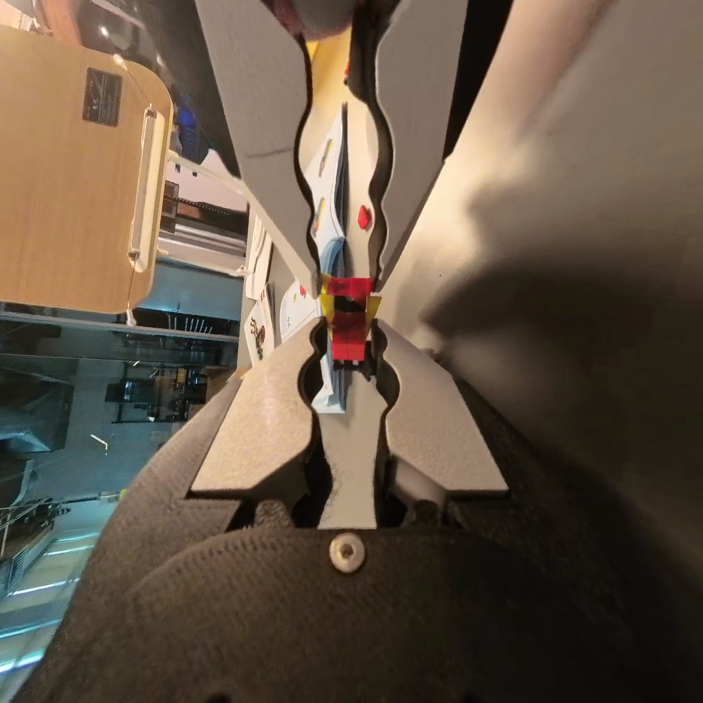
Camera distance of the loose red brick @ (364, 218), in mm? Roughly 202mm
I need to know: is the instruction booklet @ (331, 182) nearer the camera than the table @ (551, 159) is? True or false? False
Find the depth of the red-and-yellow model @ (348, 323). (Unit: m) Roughly 0.144m
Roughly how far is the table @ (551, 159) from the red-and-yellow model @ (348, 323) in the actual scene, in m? Roughly 0.098m
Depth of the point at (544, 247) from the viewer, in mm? Roughly 102mm
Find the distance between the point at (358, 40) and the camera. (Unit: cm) Roughly 9.7cm
